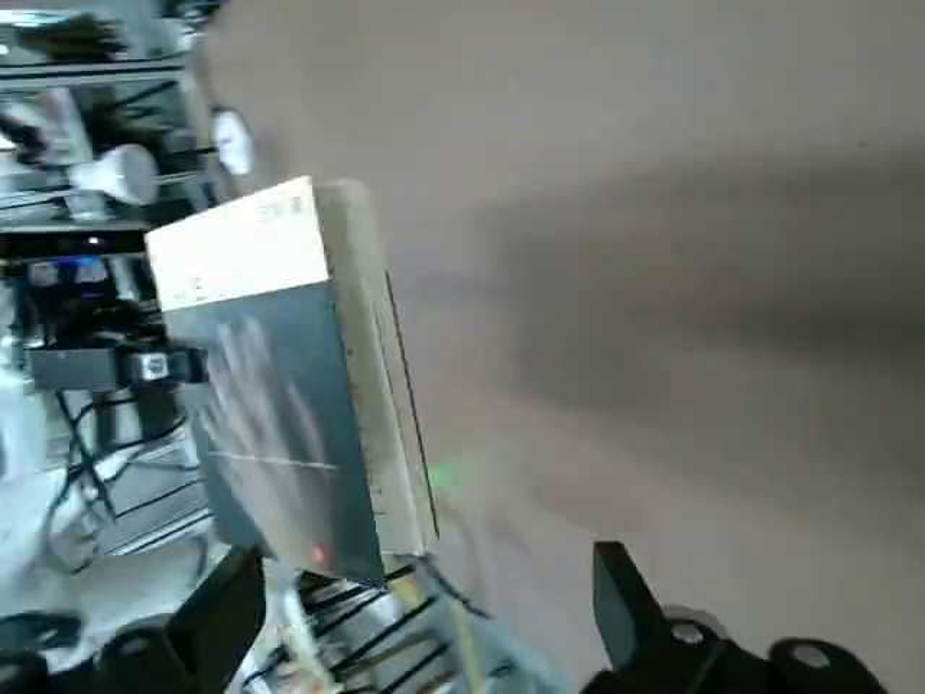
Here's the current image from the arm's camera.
To point directly at the book located at (270, 281), which way does the arm need to shift in the wrist camera view, upward or downward?
up
is the book located at (270, 281) more right than the gripper fingers
no
How far does the hand have to reach forward to get level with the book located at (270, 281)? In cm, please. Leave out the unit.
16.9
